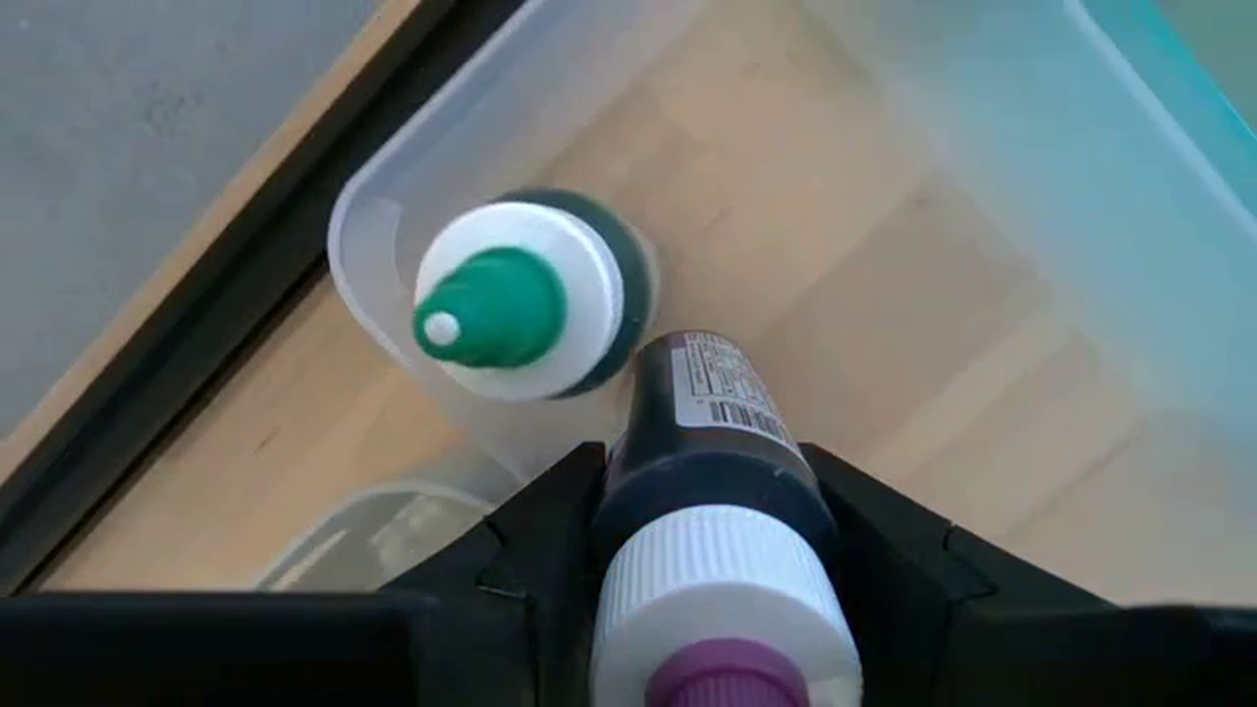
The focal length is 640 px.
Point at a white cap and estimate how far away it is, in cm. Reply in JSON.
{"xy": [717, 572], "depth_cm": 5.9}
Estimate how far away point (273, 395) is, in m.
0.190
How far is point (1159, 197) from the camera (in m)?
0.166
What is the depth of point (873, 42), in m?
0.163
